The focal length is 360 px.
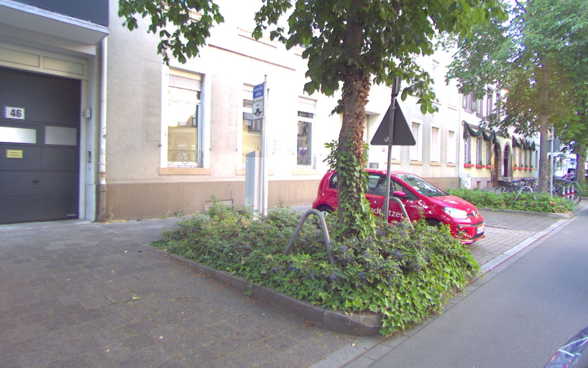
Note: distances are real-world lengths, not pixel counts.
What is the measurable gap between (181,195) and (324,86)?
5676 millimetres

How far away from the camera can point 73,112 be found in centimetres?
790

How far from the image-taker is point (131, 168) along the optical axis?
8298mm

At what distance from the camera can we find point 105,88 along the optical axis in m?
7.68

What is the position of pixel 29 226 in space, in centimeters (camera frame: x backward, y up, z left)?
(-684, -78, 510)

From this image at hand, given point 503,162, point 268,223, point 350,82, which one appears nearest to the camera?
point 350,82

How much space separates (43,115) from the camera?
7.45 m

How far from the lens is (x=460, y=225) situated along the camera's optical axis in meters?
6.63

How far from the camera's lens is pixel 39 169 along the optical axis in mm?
7461

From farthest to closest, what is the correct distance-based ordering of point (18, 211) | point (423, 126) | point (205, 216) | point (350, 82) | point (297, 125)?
point (423, 126)
point (297, 125)
point (18, 211)
point (205, 216)
point (350, 82)

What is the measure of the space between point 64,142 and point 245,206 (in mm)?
4443

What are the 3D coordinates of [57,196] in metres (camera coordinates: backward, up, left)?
(-7.76, -0.26, 5.17)

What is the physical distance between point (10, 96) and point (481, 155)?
28142mm

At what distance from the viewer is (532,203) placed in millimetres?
13318

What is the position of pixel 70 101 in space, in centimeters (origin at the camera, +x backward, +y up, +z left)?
(-783, 177, 497)

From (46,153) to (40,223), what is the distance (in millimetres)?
1411

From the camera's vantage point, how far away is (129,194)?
822 centimetres

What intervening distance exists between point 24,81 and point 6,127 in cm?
97

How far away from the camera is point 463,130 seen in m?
23.7

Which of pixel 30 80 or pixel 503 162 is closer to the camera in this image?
pixel 30 80

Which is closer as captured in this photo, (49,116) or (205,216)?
(205,216)

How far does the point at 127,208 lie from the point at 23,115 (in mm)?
2758

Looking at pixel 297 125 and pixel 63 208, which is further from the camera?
pixel 297 125
